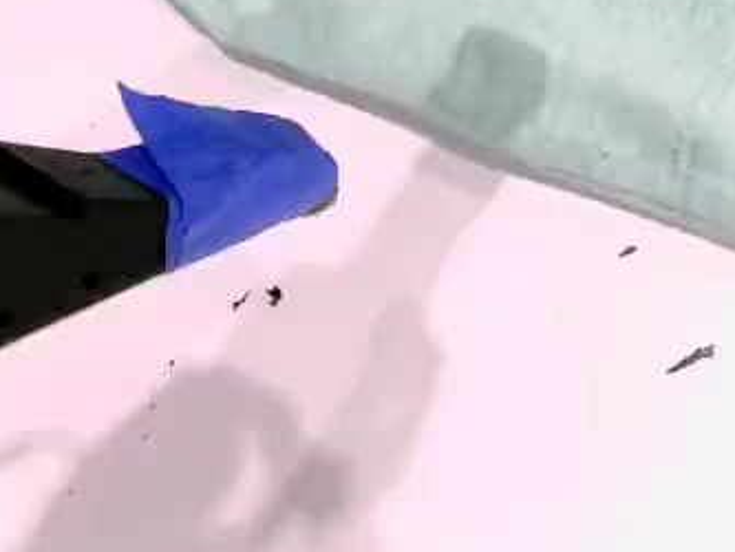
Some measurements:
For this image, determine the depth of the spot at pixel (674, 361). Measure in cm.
11.5
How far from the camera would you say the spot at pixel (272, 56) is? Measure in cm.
15.3
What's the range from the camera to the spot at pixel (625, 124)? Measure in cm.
12.0
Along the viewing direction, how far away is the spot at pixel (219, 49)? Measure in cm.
16.0
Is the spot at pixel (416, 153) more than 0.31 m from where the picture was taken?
no
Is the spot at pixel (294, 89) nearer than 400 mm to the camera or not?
yes
